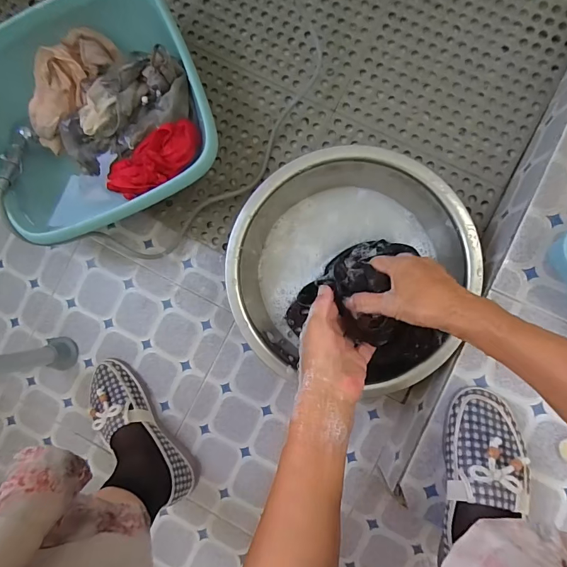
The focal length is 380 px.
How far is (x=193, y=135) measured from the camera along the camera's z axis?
20.82 inches

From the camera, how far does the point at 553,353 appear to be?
292mm

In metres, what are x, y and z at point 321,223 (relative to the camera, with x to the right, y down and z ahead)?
(0.058, -0.091, 0.580)

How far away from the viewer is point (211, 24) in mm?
649

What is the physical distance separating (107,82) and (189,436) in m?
0.558

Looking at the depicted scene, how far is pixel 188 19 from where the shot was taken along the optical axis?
65.3cm

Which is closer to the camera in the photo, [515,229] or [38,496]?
[38,496]

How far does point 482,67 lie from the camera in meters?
0.609

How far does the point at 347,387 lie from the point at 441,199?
0.956ft

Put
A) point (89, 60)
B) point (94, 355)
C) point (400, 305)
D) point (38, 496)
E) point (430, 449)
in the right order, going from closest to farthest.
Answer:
point (38, 496) → point (400, 305) → point (430, 449) → point (89, 60) → point (94, 355)

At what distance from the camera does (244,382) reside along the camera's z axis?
60.7 cm

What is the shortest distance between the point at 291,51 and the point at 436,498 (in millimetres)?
696

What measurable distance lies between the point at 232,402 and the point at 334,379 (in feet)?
0.955

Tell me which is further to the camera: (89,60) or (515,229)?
(89,60)

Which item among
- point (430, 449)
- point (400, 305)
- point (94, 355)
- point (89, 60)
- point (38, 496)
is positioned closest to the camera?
point (38, 496)

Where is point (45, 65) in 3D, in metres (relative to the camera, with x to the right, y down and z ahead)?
(-0.356, -0.325, 0.567)

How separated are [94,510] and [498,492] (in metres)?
0.423

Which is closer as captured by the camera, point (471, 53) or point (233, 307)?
point (233, 307)

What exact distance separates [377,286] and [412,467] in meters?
0.245

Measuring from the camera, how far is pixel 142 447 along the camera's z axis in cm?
54.6

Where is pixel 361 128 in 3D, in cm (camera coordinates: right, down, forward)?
(12.5, -24.7, 61.5)

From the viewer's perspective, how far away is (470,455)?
43.1 centimetres

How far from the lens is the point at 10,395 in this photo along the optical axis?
639 mm
